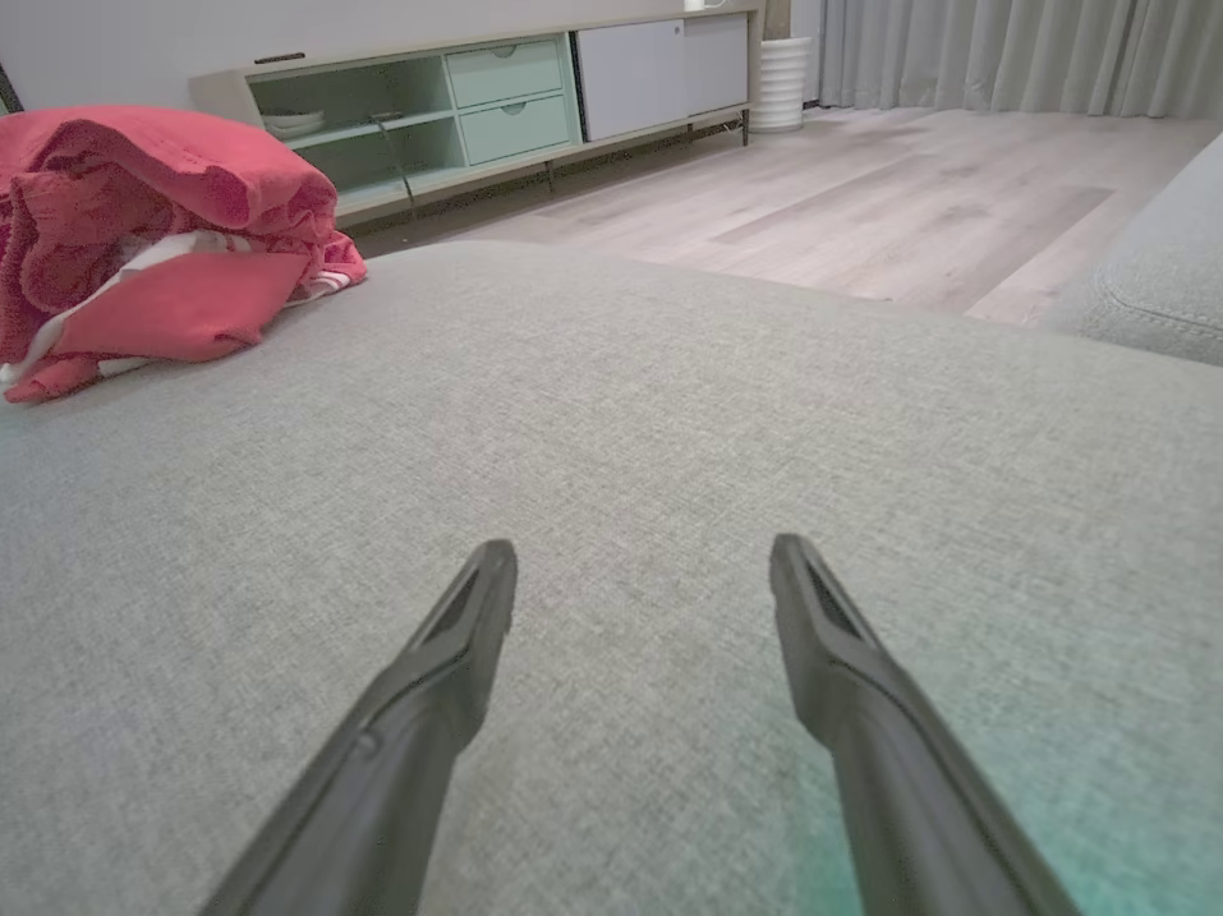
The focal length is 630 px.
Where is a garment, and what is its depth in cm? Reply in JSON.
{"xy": [141, 234], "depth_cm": 28.7}
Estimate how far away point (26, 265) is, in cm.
25.8
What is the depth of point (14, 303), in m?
0.27
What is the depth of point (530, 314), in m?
0.28
